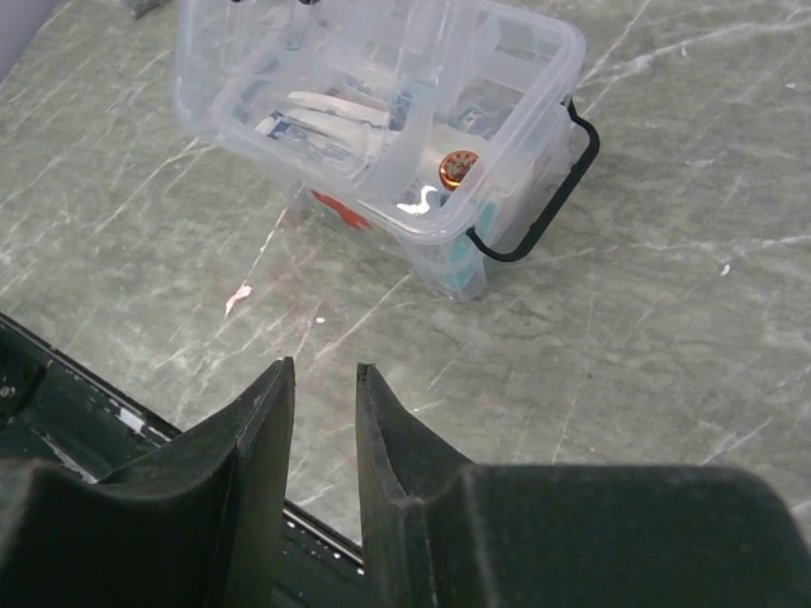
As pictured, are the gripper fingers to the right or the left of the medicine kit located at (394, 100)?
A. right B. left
B.
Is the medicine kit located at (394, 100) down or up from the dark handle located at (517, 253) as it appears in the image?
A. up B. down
A.
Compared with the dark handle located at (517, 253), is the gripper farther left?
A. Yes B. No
A.
